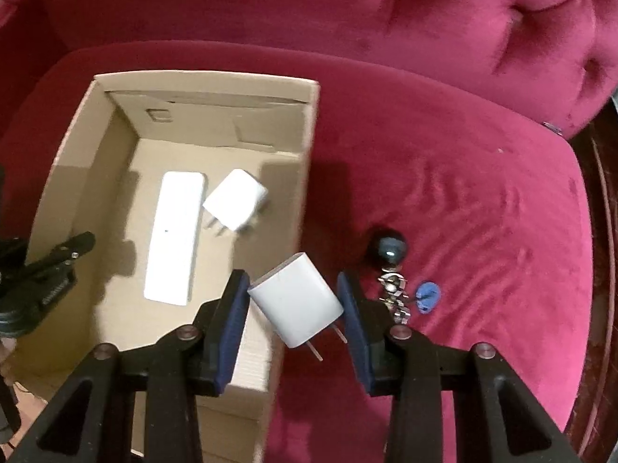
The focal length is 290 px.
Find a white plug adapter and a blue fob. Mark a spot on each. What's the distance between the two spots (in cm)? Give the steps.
White plug adapter: pixel (236, 206), depth ≈ 26.3 cm
Blue fob: pixel (427, 293), depth ≈ 26.4 cm
Gap across the image ≈ 20.8 cm
Depth gap = 26.4 - 26.3 = 0.1 cm
Straight-line distance = √(gap across the image² + depth gap²) = √(20.8² + 0.1²) = 20.8 cm
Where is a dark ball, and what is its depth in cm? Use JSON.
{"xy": [387, 248], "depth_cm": 24.3}
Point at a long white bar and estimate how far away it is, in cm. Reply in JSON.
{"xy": [175, 239], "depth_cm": 26.0}
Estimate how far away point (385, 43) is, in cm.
34.8
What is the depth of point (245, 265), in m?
0.272
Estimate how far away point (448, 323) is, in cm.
25.9
